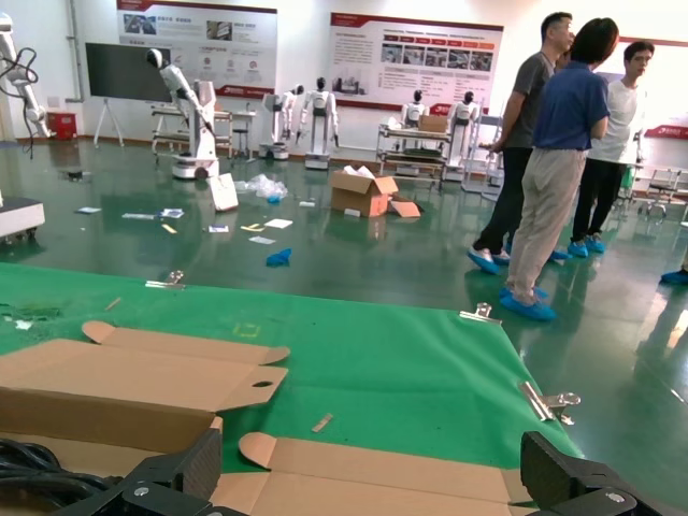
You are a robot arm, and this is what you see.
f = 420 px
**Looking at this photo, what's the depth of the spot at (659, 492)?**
Roughly 53.1 inches.

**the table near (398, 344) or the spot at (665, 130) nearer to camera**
The table near (398, 344).

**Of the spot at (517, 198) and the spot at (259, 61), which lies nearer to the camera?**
The spot at (517, 198).

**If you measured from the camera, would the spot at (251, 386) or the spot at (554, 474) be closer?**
The spot at (554, 474).

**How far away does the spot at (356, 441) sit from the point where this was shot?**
Roughly 18.3 inches.

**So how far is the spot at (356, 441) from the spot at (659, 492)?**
Roughly 56.9 inches.

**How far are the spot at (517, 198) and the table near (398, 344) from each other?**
Roughly 100.1 inches.

